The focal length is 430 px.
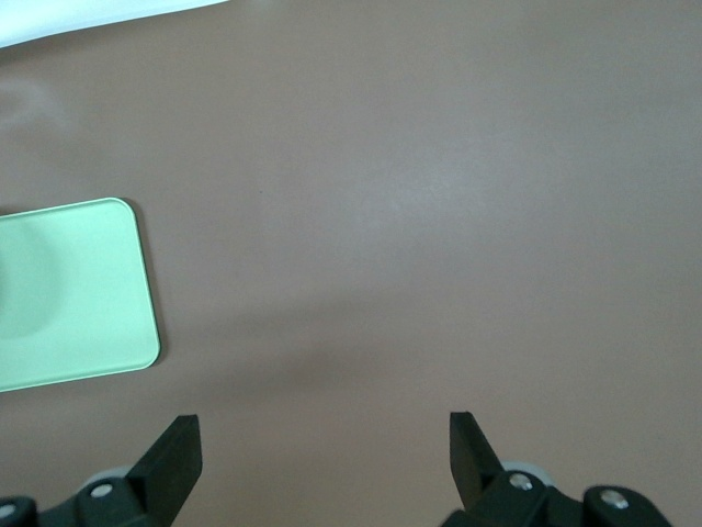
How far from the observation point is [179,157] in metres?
0.64

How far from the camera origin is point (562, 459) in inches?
25.60

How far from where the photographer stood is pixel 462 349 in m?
0.65

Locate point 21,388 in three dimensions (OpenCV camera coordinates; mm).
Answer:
(-521, 193, 659)

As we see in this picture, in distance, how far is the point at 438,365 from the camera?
64.7 centimetres

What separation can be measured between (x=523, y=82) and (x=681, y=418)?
1.845 feet

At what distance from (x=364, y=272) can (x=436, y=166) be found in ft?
0.62

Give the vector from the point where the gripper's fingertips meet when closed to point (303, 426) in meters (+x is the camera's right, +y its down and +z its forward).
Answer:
(-0.068, 0.191, 0.494)

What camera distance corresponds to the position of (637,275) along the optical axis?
24.87 inches

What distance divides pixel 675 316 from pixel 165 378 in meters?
0.79

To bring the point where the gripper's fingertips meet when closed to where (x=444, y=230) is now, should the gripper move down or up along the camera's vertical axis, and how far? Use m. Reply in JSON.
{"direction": "up", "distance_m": 0.112}

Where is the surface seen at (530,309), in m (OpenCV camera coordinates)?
(0.267, 0.066, 0.639)

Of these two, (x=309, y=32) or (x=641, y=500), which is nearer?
(x=641, y=500)

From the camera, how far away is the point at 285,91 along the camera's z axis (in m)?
0.63

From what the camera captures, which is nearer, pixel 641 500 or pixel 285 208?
pixel 641 500

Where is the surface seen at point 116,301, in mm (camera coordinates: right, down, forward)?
(-364, 55, 648)

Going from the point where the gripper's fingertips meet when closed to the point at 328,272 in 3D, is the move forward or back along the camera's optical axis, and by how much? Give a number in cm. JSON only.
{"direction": "forward", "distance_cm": 47.9}

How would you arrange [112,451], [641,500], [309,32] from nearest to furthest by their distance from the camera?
1. [641,500]
2. [309,32]
3. [112,451]

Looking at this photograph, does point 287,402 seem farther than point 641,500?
Yes

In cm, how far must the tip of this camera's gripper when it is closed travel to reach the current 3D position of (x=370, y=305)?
48.2

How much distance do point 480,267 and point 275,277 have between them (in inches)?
12.19

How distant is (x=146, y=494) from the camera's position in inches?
4.43

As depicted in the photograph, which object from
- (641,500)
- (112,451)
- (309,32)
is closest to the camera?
(641,500)

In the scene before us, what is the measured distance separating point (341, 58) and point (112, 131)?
363mm

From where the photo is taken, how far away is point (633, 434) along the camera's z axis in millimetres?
645

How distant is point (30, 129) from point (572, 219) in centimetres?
83.1

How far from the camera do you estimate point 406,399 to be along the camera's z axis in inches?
25.64
